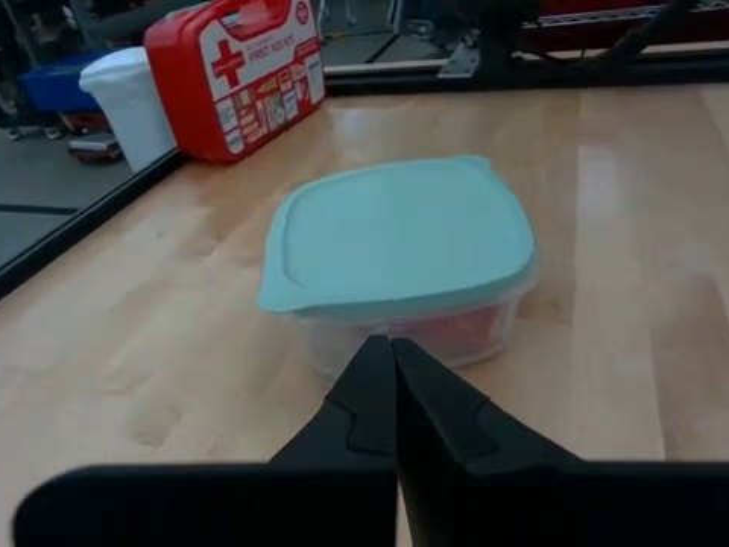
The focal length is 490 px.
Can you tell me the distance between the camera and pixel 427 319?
0.280 m

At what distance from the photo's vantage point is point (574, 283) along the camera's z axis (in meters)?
0.353

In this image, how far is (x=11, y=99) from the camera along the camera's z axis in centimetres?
320.1

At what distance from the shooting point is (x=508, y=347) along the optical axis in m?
0.312

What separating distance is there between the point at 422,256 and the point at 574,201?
0.230 meters

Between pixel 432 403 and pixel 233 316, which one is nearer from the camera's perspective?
pixel 432 403

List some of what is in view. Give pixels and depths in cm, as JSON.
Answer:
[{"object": "teal lid", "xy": [398, 236], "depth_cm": 29.6}]

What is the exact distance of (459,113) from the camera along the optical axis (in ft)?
2.143

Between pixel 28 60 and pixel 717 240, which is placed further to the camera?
pixel 28 60

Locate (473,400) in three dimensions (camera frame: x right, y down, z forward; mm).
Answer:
(17, 20, 76)

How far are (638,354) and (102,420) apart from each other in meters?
0.333

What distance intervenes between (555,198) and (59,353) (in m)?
0.433

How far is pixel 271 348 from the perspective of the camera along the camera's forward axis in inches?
13.37

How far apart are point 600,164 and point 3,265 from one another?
1.935 feet

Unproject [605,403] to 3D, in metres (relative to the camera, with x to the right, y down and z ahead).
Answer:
(0.131, 0.071, 0.270)

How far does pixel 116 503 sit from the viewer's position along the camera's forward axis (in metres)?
0.035

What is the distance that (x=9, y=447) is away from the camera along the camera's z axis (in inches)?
11.73
